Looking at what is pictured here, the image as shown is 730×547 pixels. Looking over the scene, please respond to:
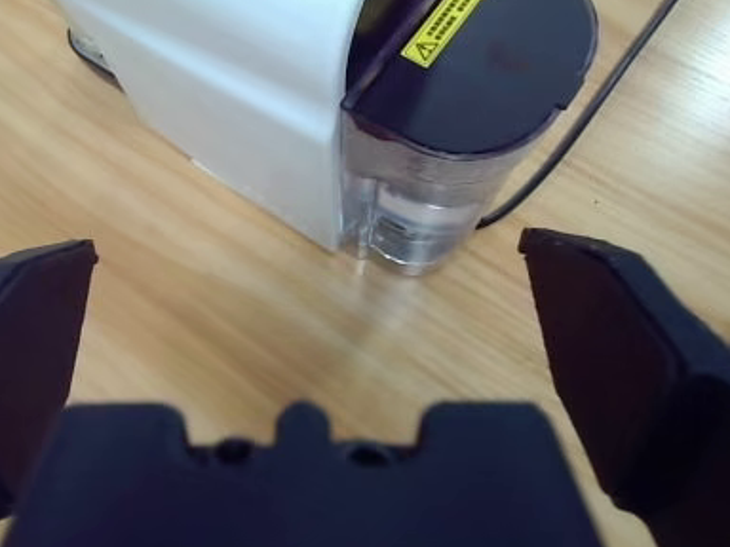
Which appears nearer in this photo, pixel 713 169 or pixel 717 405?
pixel 717 405

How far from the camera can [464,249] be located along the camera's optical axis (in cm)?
38.5

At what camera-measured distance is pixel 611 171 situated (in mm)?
405

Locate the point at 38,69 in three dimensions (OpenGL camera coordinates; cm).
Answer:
(-25.6, 16.1, -41.7)

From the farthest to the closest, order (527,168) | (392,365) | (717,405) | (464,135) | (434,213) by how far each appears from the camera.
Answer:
(527,168)
(392,365)
(434,213)
(464,135)
(717,405)

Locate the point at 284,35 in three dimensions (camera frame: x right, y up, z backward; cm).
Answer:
(-3.0, 8.8, -20.6)

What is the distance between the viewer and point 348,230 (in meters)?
0.345

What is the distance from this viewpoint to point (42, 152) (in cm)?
39.6

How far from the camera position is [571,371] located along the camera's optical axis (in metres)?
0.107

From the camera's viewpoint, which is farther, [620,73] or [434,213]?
[620,73]

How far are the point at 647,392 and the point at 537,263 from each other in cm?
4.0

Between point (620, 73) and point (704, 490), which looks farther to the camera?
point (620, 73)

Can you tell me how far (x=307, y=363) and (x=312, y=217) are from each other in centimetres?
9.4

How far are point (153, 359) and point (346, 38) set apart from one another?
24.6 cm

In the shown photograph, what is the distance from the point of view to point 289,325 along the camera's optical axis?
36.4cm

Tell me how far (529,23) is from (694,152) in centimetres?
24.0

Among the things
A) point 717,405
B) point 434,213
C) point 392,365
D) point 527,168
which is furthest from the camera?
point 527,168

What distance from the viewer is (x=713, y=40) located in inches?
17.25

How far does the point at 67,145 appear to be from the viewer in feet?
1.306

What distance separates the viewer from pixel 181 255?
1.232ft

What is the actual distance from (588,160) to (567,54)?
195mm

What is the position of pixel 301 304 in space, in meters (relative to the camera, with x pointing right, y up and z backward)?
(-0.042, -0.021, -0.369)

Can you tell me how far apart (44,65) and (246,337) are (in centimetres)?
27.6
